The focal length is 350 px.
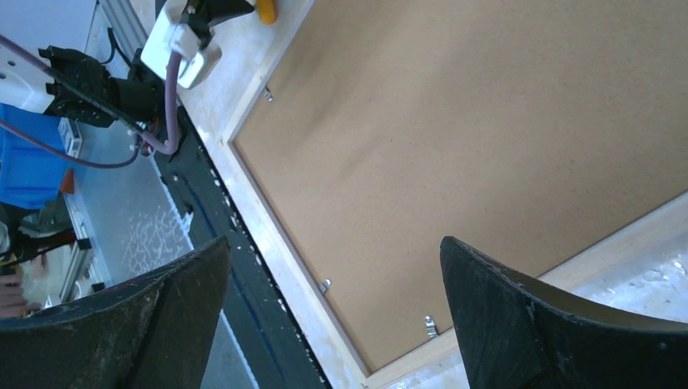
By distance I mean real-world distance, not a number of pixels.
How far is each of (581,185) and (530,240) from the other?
4.8cm

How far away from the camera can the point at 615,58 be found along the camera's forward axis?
20.2cm

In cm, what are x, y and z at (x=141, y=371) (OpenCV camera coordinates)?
(-4.8, 4.1, 8.1)

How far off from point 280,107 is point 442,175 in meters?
0.196

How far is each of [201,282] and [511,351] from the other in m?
0.095

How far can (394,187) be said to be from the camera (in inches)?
11.78

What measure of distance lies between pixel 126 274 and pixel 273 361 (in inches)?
17.19

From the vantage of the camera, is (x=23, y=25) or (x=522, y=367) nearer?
(x=522, y=367)

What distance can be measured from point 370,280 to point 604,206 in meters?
0.190

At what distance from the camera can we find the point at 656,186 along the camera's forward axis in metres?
0.196

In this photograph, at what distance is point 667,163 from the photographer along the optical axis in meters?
0.193

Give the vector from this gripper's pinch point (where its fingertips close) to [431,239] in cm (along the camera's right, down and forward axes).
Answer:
(7.4, 1.4, 13.5)

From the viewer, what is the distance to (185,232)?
0.538m

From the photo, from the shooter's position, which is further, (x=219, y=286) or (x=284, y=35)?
(x=284, y=35)

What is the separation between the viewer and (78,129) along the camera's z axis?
2.600 feet

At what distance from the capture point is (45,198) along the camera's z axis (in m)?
0.897

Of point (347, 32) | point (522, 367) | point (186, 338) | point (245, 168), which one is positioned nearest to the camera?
point (522, 367)

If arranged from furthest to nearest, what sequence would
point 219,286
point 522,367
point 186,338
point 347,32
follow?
point 347,32, point 219,286, point 186,338, point 522,367

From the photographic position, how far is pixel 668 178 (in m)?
0.193

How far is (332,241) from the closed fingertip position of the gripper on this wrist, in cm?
20.1

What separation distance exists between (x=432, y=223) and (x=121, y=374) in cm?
23.9

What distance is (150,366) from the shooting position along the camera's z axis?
0.086 meters

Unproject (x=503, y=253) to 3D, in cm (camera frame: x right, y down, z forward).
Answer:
(11.4, 4.0, 25.0)

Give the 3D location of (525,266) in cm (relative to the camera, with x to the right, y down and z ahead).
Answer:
(12.6, 4.8, 24.3)

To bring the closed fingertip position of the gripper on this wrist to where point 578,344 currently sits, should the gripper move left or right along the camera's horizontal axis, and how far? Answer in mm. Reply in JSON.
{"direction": "right", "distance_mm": 47}

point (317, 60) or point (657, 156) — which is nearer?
point (657, 156)

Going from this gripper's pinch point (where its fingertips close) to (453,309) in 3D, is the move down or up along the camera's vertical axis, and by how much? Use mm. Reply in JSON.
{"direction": "down", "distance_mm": 22}
